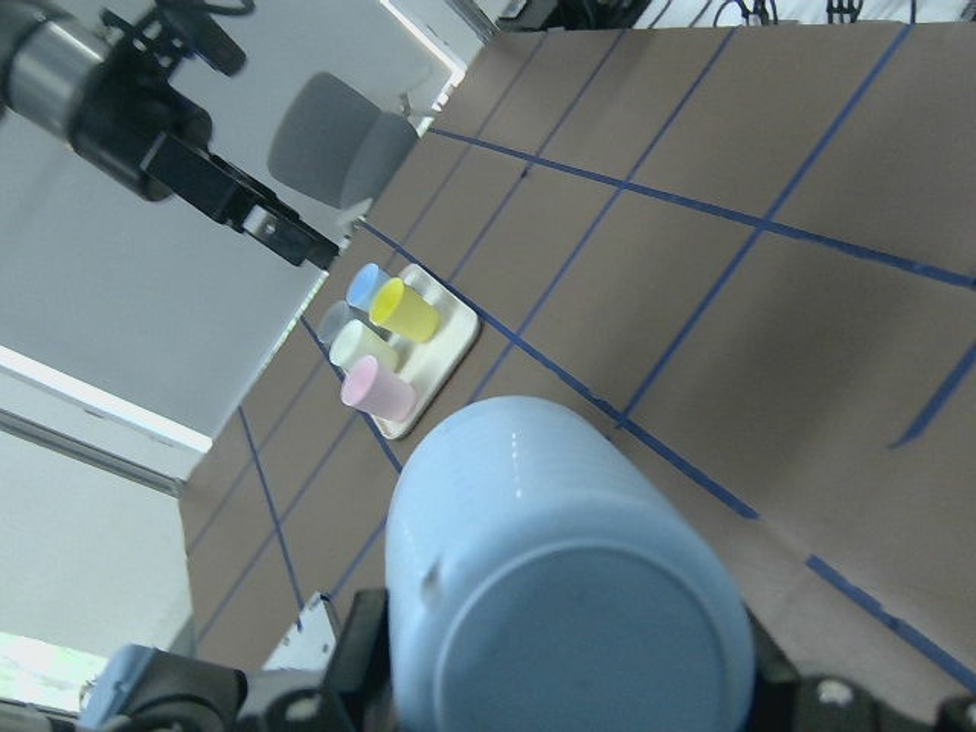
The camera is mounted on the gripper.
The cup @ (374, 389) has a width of 2.7 inches.
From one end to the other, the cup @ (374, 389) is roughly 4.1 inches.
